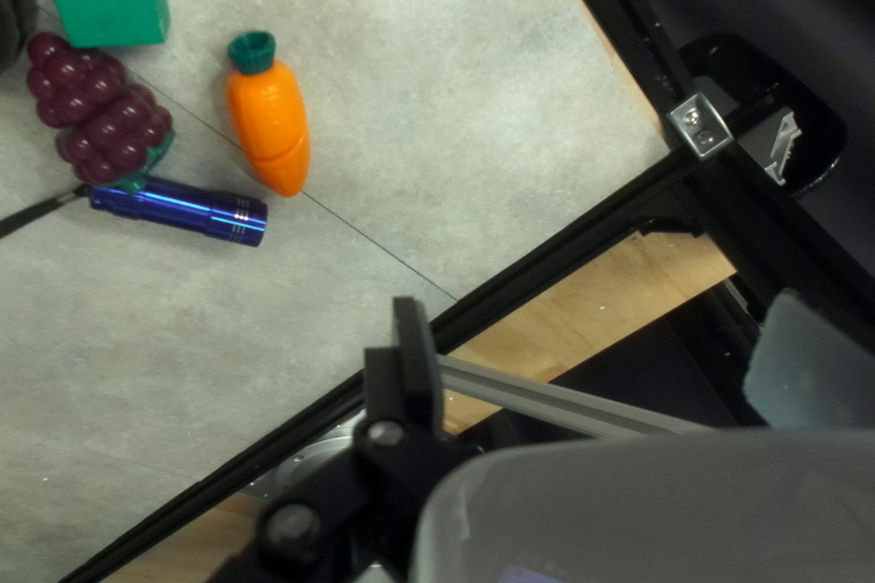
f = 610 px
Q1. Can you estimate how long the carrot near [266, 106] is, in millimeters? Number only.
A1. 79

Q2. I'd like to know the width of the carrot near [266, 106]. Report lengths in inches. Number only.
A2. 1.3

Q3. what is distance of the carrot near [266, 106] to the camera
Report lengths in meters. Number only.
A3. 0.266

